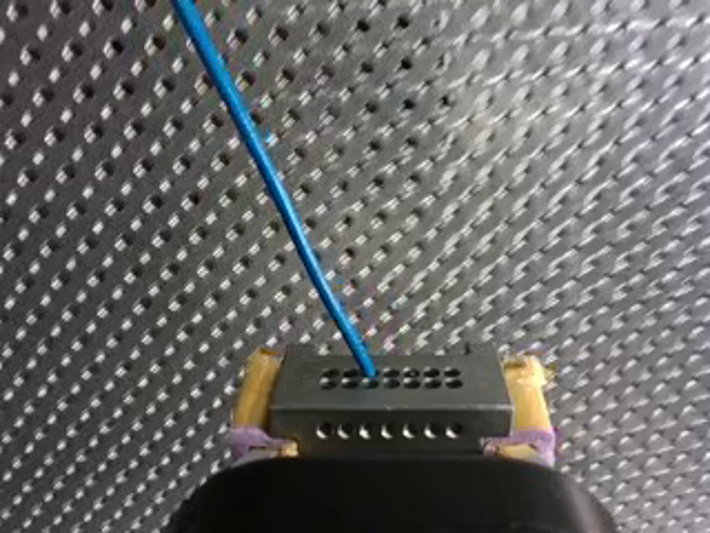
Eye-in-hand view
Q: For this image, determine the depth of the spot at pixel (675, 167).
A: 36.3 cm
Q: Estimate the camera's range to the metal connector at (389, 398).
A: 11.3 cm
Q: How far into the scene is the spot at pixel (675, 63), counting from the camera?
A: 34.2 cm
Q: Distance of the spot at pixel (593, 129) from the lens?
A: 35.7 cm
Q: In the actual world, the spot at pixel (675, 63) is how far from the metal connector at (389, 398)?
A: 30.6 cm
